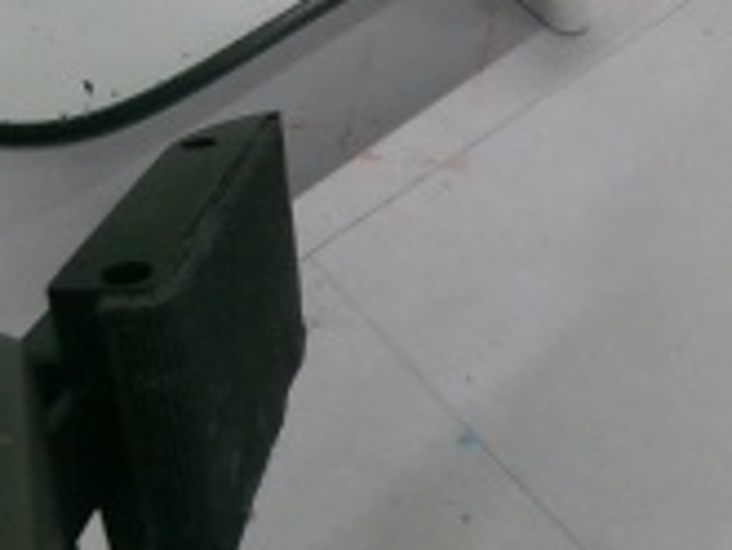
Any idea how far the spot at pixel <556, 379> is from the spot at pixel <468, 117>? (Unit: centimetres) ~5.6 cm
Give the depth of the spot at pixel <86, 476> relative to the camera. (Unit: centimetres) ~8.5 cm
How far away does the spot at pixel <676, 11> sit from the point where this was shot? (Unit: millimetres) ~193 mm
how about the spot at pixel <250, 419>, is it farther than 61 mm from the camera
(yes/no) Yes
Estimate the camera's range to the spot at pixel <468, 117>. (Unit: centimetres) ~18.1 cm
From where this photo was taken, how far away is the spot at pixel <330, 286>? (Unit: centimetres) ~16.4 cm
